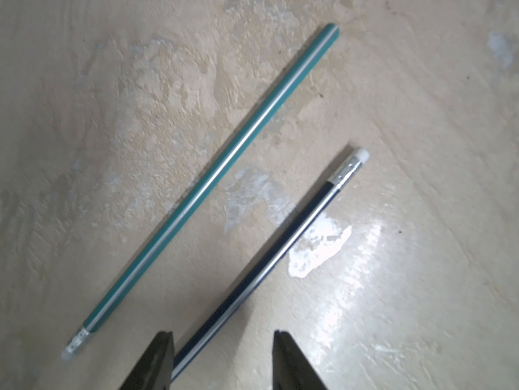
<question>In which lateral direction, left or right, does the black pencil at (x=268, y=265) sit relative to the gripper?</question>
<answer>Right.</answer>
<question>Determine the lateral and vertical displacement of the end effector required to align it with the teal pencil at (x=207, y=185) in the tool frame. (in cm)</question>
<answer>Left by 0.9 centimeters, up by 4.7 centimeters.</answer>
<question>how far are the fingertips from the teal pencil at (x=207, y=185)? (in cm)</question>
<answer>6.0 centimeters.</answer>
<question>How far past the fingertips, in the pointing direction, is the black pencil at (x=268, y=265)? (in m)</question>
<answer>0.022 meters.</answer>
